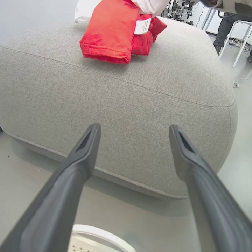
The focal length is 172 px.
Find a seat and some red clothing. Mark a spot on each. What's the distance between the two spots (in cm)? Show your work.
Seat: at (115, 101), depth ~ 30.1 cm
Red clothing: at (110, 31), depth ~ 29.8 cm
Offset in the image plane ~ 12.3 cm
Depth offset = 30.1 - 29.8 = 0.3 cm
Distance = sqrt(offset in the image plane**2 + depth offset**2) = sqrt(12.3**2 + 0.3**2) = 12.3 cm
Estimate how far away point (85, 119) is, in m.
0.33
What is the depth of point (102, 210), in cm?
44.2
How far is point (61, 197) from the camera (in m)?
0.06
